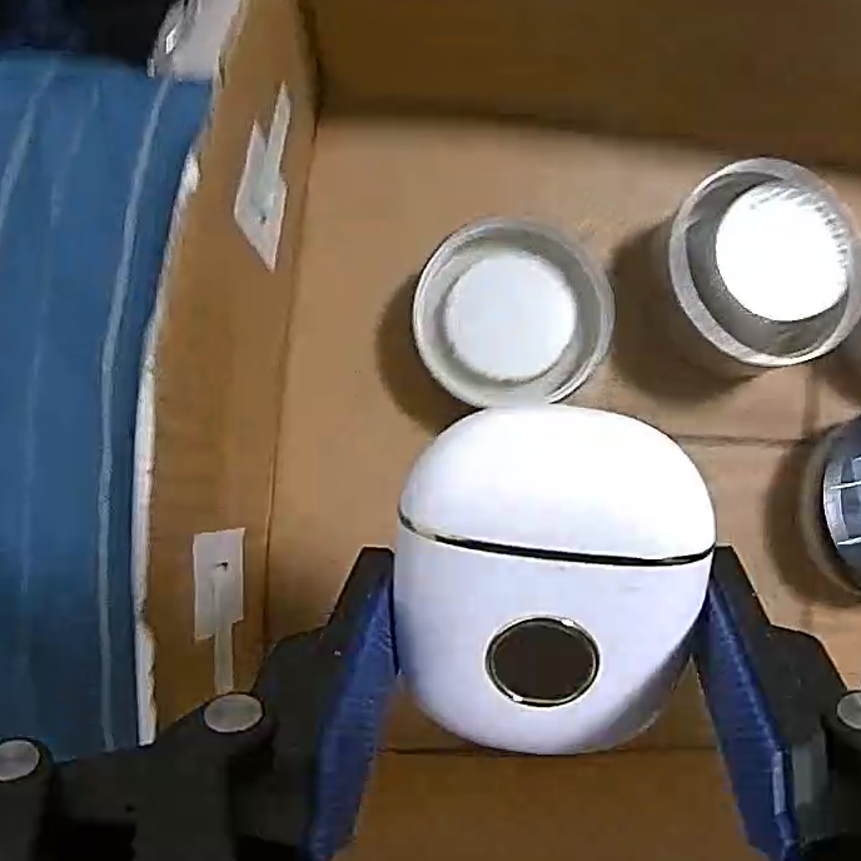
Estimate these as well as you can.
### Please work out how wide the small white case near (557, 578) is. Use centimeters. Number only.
4.2

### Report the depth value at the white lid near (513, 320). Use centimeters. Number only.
26.4

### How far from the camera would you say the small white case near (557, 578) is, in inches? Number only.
3.8

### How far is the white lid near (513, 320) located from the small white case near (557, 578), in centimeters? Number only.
17.4

